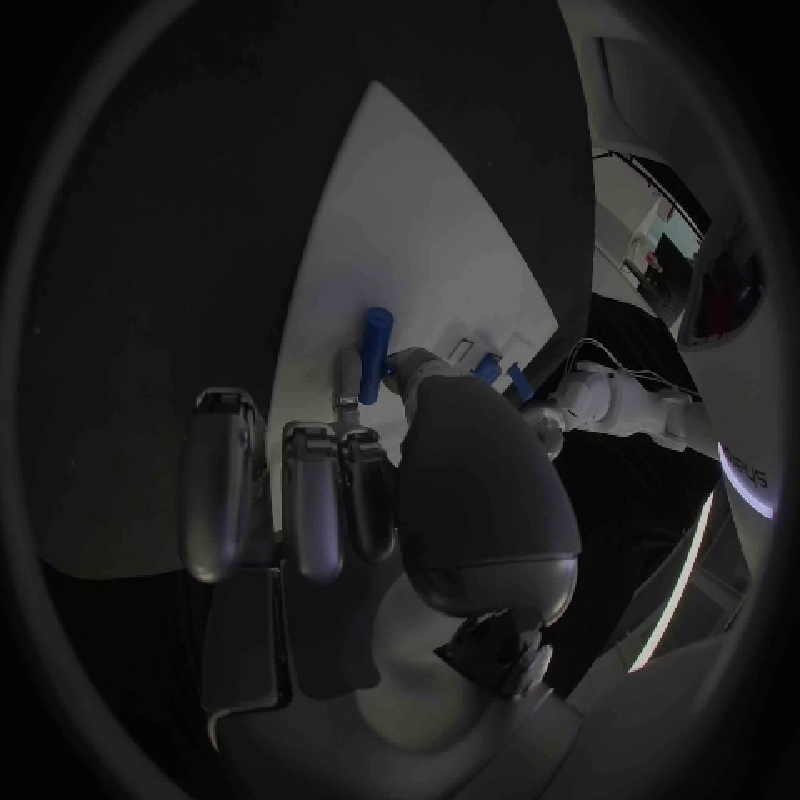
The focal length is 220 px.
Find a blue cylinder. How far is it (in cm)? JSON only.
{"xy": [379, 324], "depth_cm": 10.7}
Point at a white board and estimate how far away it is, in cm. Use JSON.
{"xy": [399, 225], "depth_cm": 8.7}
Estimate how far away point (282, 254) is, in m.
0.073
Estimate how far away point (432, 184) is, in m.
0.080
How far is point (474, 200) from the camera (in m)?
0.095
